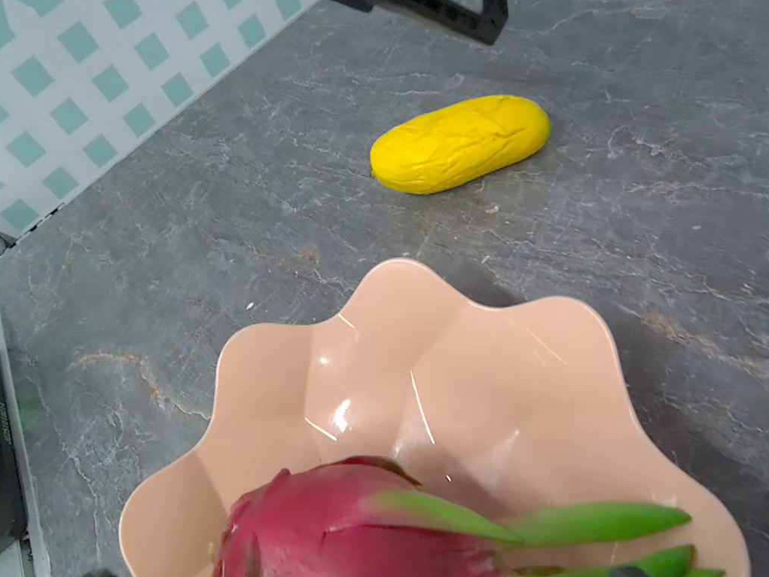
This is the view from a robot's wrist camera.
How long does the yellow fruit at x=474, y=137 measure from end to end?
I'd put the yellow fruit at x=474, y=137 at 0.121 m.
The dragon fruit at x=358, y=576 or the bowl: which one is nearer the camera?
Pretty sure it's the dragon fruit.
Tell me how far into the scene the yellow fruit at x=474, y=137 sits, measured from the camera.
It's 0.339 m away.
